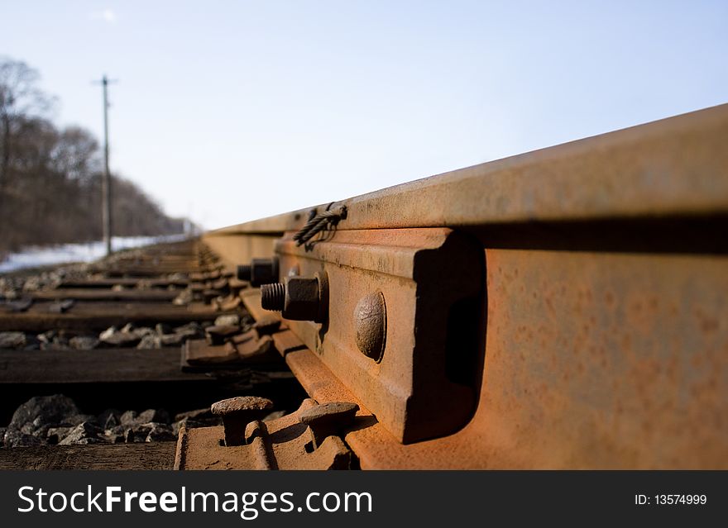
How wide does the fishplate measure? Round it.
around 13 cm

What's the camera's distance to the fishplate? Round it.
around 56 cm

